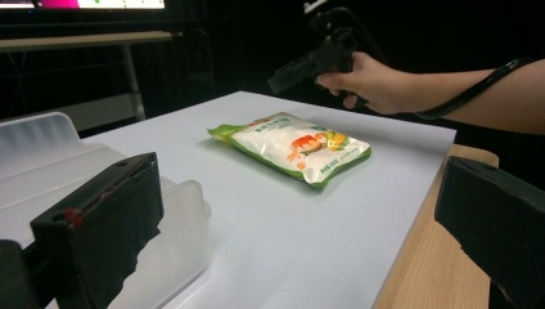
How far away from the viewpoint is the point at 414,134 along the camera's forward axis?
46.8cm

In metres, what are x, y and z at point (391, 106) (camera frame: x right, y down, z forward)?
(0.168, -0.069, 0.395)

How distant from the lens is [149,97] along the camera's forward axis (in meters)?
1.961

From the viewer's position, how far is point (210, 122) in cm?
54.0

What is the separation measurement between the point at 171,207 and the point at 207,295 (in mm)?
82

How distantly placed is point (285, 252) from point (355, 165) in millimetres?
186

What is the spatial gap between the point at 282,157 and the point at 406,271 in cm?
18.4

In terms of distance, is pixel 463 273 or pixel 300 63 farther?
pixel 300 63

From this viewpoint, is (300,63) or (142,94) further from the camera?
(142,94)

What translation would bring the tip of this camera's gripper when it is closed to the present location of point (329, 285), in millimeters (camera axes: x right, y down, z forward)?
(34, 92, 98)

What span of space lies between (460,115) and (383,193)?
0.150 m

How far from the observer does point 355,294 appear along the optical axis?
20.4 centimetres

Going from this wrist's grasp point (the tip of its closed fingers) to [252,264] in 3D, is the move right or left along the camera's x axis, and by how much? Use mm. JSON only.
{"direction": "left", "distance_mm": 26}

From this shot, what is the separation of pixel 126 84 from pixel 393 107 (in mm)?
1815

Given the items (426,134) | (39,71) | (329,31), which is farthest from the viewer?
(39,71)

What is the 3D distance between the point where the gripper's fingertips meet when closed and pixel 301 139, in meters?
0.273

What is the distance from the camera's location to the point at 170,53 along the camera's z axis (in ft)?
6.447

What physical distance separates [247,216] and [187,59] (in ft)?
6.663

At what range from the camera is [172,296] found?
0.200m

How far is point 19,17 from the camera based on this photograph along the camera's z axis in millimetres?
1259

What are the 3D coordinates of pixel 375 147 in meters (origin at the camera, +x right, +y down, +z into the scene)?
(0.158, -0.011, 0.428)

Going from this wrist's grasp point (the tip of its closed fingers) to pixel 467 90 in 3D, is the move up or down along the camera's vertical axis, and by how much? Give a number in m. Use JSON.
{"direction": "up", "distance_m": 0.084}

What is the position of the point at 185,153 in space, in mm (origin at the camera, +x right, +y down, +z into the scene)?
(-131, -1, 421)

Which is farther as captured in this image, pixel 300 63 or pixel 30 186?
pixel 300 63

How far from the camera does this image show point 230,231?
0.877 ft

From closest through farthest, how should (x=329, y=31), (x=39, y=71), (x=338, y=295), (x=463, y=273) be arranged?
(x=338, y=295) < (x=463, y=273) < (x=329, y=31) < (x=39, y=71)

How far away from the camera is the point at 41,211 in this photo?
0.210 metres
